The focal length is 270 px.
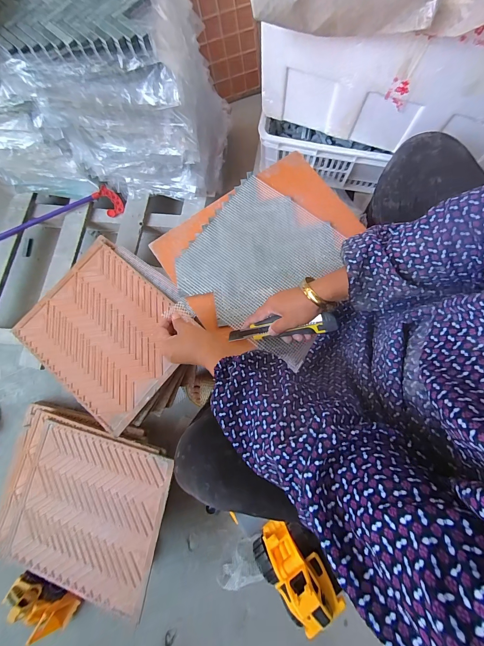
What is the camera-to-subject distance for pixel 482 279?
27.1cm

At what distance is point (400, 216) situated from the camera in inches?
16.65

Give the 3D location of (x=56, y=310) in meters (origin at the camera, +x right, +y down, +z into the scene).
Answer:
(-0.407, -0.032, 0.626)

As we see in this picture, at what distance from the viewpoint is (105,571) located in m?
0.534

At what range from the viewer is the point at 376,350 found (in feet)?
1.128

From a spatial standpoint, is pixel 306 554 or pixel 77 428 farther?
pixel 77 428

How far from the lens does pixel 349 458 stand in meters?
0.240

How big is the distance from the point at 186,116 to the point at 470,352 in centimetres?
58.4

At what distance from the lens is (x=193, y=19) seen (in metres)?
0.502

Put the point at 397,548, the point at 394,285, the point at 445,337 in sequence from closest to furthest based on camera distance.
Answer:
the point at 397,548 → the point at 445,337 → the point at 394,285

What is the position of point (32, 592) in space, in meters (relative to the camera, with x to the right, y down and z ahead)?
(-0.409, 0.523, 0.593)

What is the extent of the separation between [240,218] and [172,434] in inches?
21.06

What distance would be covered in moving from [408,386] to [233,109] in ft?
2.928

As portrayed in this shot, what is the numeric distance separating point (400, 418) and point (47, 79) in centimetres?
71.9

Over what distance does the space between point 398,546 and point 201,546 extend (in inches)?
23.15

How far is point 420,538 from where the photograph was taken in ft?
0.542

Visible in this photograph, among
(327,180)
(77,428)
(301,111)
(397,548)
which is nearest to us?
(397,548)

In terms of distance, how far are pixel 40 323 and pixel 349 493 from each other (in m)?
0.672

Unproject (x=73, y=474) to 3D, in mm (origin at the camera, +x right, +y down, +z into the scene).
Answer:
(-343, 305, 600)

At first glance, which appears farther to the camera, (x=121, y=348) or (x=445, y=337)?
(x=121, y=348)

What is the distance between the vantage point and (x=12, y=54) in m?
0.416

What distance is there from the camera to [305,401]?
1.017ft

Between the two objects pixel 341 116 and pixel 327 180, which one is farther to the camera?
pixel 327 180
